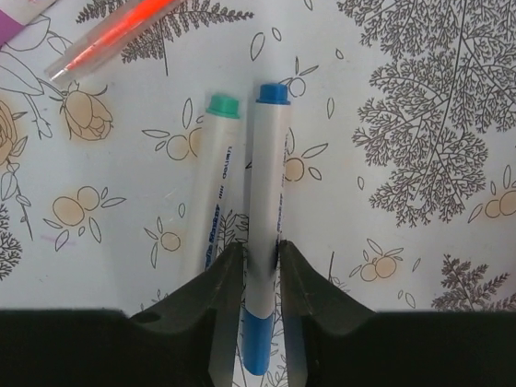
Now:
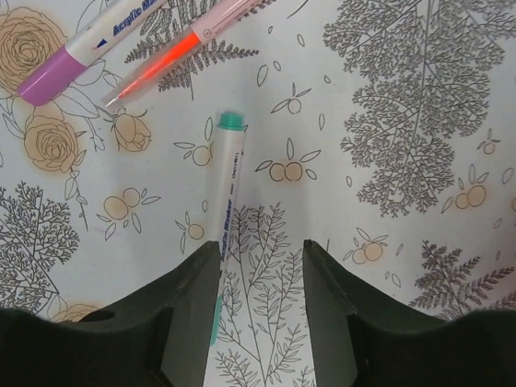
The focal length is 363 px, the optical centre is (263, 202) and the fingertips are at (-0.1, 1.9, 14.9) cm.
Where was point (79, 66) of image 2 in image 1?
[12, 24]
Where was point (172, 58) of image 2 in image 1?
[139, 18]
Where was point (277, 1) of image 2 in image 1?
out of view
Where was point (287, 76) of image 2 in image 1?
[288, 48]
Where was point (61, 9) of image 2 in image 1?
out of view
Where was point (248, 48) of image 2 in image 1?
[239, 9]
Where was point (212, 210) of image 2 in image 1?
[194, 216]
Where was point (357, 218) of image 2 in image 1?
[369, 228]
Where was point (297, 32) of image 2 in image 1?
out of view
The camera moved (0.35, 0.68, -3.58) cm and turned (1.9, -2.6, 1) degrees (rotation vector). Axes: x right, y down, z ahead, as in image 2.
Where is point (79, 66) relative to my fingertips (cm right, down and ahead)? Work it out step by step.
Match in image 1: (12, 24)
Lens distortion: small
Without the rotation = (12, 24) rotated by (-1.9, 2.6, -1) degrees = (36, 48)
Disparity in x = 36 - 79 = -43 px
Pixels from centre = 36 - 263 = -227 px
Depth = (focal length · move right - pixels from centre · move ahead) / disparity = (363 · 0.35 - (-227) · (-3.58)) / (-43) = (127.05 - 812.66) / (-43) = -685.61 / (-43) = 15.9 cm
Right of the camera = (x - centre x) · depth / focal length = (79 - 263) · 15.9 / 363 = -8.1 cm
Down from the camera = (y - centre y) · depth / focal length = (66 - 202) · 15.9 / 363 = -6.0 cm
From the fingertips = (right, down, depth) - fingertips = (-8.1, -6.0, 15.9) - (-0.1, 1.9, 14.9) = (-8.0, -7.9, 1.0) cm
Would the fingertips close on that exact spot? no
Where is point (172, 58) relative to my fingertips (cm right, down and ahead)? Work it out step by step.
Match in image 1: (139, 18)
Lens distortion: small
Without the rotation = (139, 18) rotated by (-1.9, 2.6, -1) degrees = (156, 37)
Disparity in y = 37 - 58 = -21 px
Pixels from centre = 37 - 202 = -165 px
Depth = (focal length · move down - pixels from centre · move ahead) / disparity = (363 · 0.68 - (-165) · (-3.58)) / (-21) = (246.84 - 590.7) / (-21) = -343.86 / (-21) = 16.4 cm
Right of the camera = (x - centre x) · depth / focal length = (172 - 263) · 16.4 / 363 = -4.1 cm
Down from the camera = (y - centre y) · depth / focal length = (58 - 202) · 16.4 / 363 = -6.5 cm
From the fingertips = (right, down, depth) - fingertips = (-4.1, -6.5, 16.4) - (-0.1, 1.9, 14.9) = (-4.0, -8.4, 1.5) cm
Would the fingertips close on that exact spot? no
